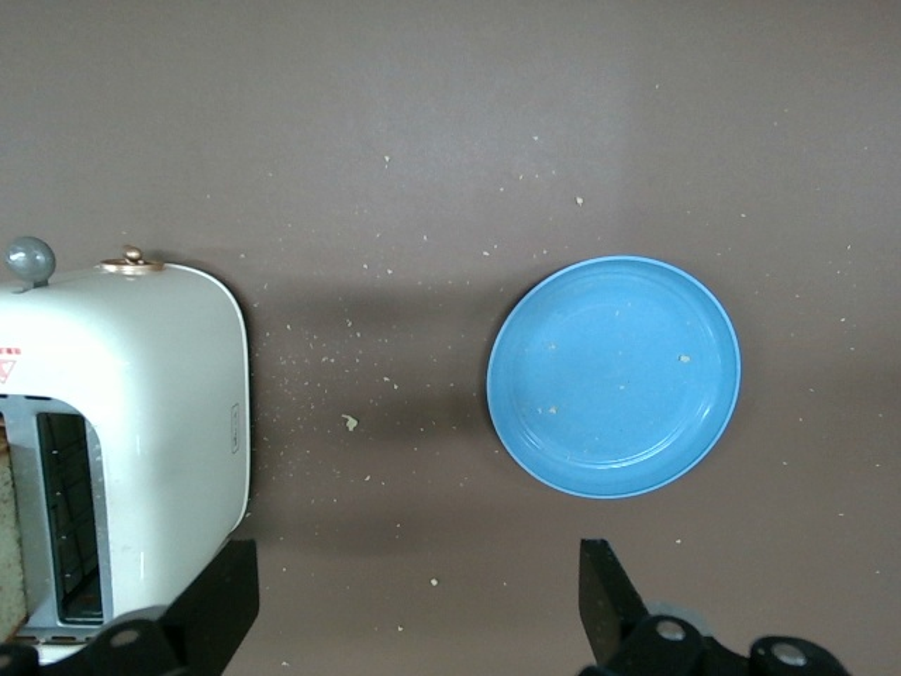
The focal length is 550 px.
As seen from the camera, a string stretched from the toaster to the gripper would run in which direction, left or right? right
If you stood in front of the camera looking at it, would the toaster be on your left? no
